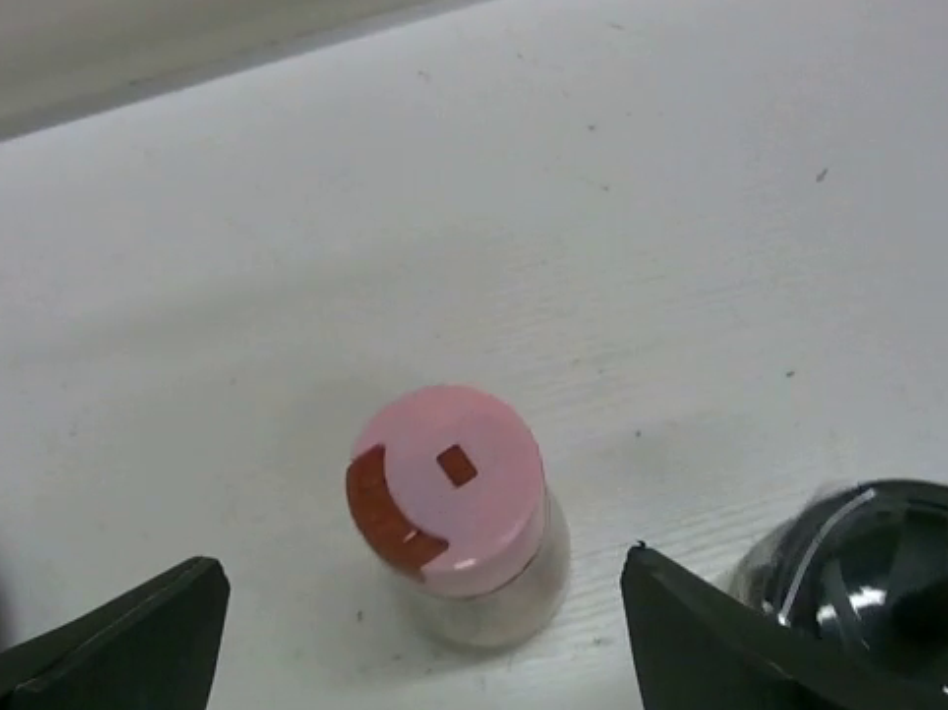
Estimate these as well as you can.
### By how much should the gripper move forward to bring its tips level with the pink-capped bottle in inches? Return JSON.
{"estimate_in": 1.1}

